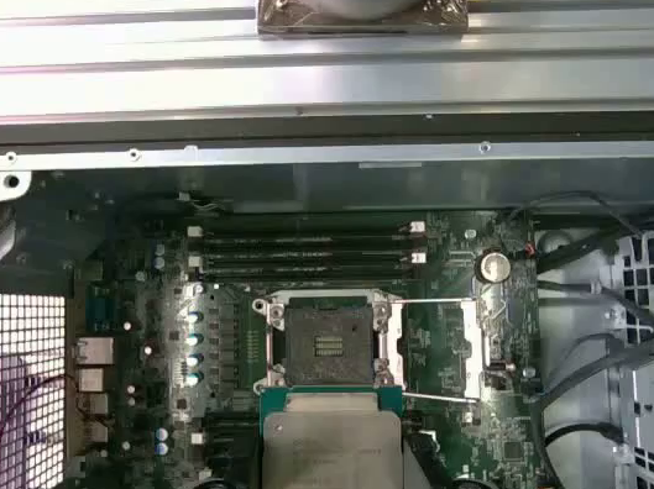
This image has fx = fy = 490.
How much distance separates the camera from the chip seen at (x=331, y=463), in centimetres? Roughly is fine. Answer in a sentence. Judging by eye, the chip seen at (x=331, y=463) is 15 centimetres from the camera.
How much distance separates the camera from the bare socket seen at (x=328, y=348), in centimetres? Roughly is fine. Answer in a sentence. Judging by eye, the bare socket seen at (x=328, y=348) is 33 centimetres from the camera.
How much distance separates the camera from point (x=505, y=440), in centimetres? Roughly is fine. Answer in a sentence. Judging by eye, point (x=505, y=440) is 33 centimetres from the camera.
